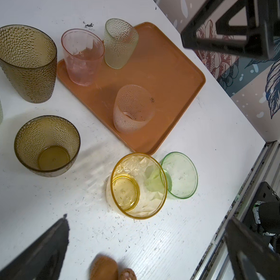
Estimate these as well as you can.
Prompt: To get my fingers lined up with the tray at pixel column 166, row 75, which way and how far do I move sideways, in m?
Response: 0.06 metres right

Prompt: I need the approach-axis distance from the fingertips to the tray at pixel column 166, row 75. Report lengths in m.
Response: around 0.43 metres

